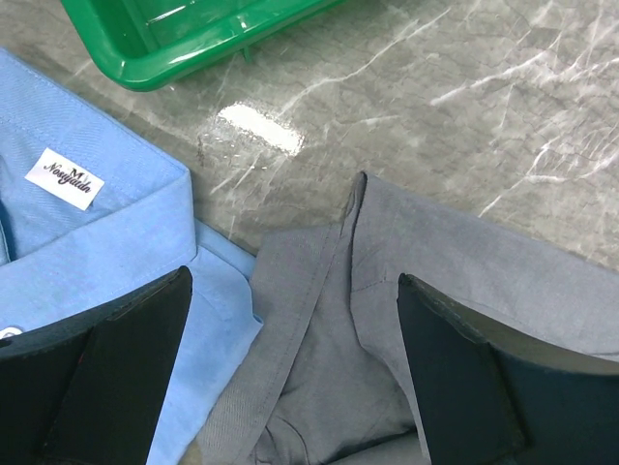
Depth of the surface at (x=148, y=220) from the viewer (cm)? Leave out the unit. 19.7
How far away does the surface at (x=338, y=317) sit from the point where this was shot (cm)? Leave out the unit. 25.1
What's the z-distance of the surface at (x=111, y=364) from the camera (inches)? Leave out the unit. 3.6
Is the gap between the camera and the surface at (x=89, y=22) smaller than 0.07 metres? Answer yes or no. No
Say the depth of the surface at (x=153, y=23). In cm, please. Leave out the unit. 21.4
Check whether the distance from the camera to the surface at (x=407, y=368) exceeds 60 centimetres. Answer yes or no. No
